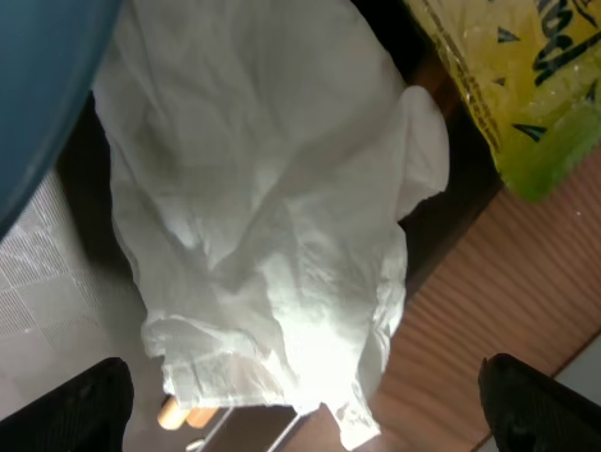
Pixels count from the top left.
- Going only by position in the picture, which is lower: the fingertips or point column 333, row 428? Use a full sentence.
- Point column 333, row 428 is lower in the picture.
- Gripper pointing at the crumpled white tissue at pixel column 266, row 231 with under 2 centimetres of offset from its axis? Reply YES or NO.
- NO
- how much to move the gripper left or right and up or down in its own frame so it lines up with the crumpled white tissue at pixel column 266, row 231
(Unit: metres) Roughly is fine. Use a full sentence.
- The in-plane displacement from the gripper axis to the crumpled white tissue at pixel column 266, row 231 amounts to 0.01 metres left and 0.03 metres up.
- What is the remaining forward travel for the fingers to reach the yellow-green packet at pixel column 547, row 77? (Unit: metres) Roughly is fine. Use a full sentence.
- The forward distance from the fingertips along the tool axis to the yellow-green packet at pixel column 547, row 77 is 0.03 metres.
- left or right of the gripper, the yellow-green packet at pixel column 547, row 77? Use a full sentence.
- To reach the yellow-green packet at pixel column 547, row 77, the hand has to go right.
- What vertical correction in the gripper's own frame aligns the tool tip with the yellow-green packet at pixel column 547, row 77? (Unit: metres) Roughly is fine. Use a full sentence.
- The TCP, moving up or down in the gripper's frame to center on the yellow-green packet at pixel column 547, row 77, needs to go 0.06 metres up.
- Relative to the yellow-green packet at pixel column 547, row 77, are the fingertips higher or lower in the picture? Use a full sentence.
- In the picture, the fingertips appear lower than the yellow-green packet at pixel column 547, row 77.
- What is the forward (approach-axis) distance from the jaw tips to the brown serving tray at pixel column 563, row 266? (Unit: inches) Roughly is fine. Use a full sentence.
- The gripper's remaining advance to be level with the brown serving tray at pixel column 563, row 266 is 3 inches.
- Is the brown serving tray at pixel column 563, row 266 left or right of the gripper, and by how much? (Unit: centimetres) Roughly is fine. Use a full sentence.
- Lining my fingers up with the brown serving tray at pixel column 563, row 266 takes a sideways move of 10 centimetres right.
